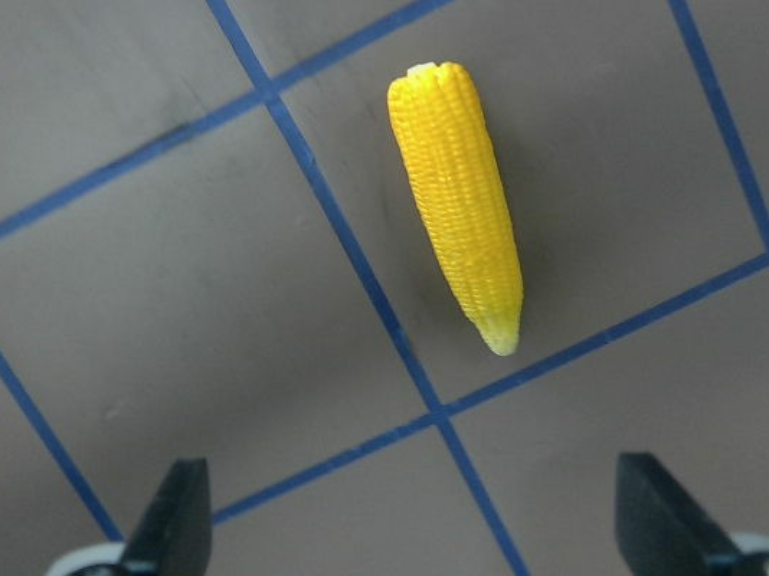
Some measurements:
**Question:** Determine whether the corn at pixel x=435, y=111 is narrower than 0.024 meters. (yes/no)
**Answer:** no

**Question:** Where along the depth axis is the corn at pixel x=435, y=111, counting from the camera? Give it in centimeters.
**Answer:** 36 centimeters

